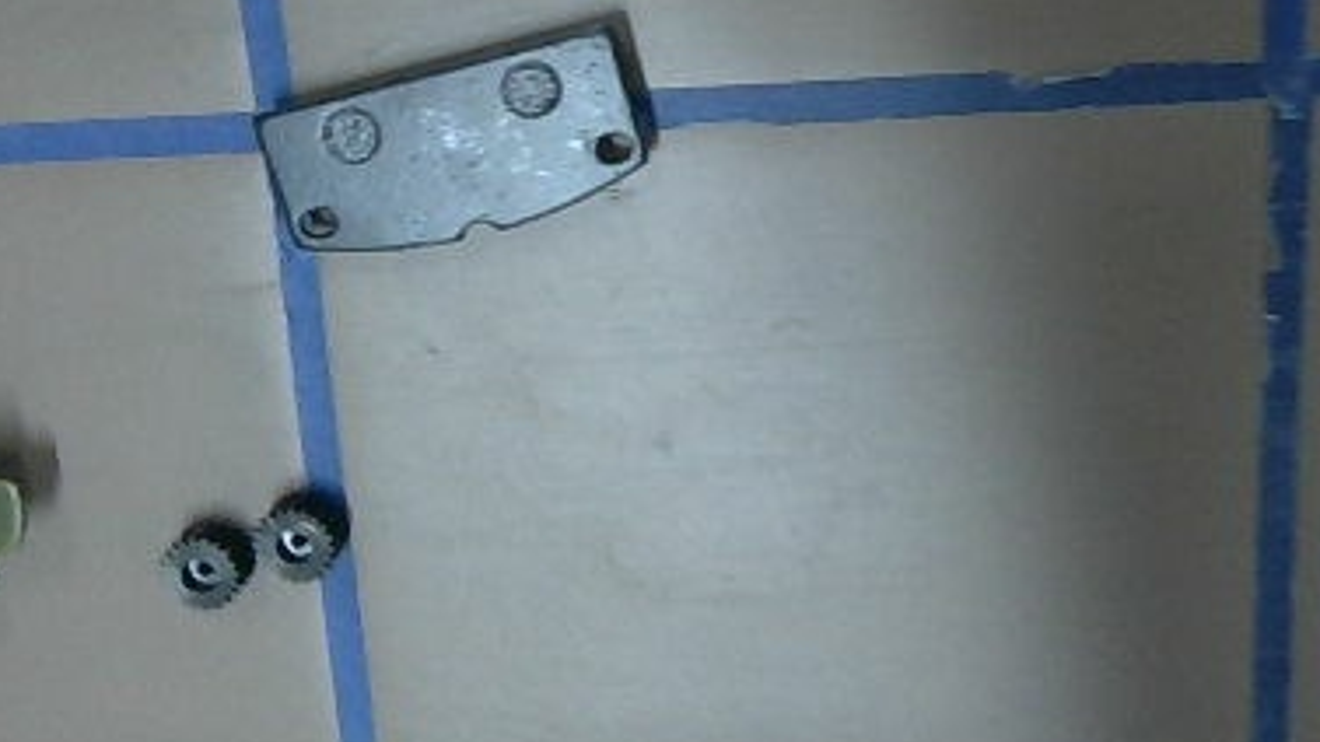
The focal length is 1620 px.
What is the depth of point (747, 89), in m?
0.385
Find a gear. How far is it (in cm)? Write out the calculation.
Position in the image: (309, 530)
Edge pixels: (273, 567), (337, 502)
Apparent size = sqrt((337 - 273)^2 + (567 - 502)^2) = 91 px
True size ≈ 2.2 cm
Depth = focal length * true size / apparent size = 1620 * 2.2 / 91 = 39.2 cm
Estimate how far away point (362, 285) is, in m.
0.404
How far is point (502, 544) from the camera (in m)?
0.420
